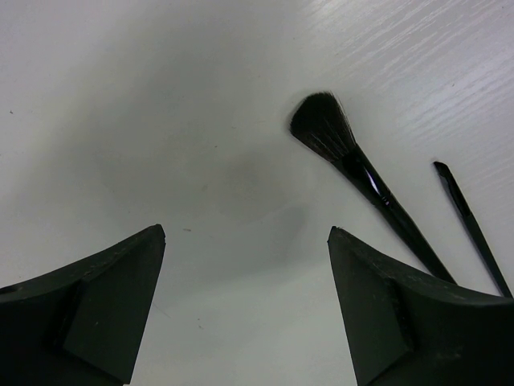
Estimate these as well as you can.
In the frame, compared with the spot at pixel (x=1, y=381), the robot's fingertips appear higher.
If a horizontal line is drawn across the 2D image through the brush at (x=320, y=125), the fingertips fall below it.
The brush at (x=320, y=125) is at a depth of 6 in.
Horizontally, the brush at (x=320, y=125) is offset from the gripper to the right.
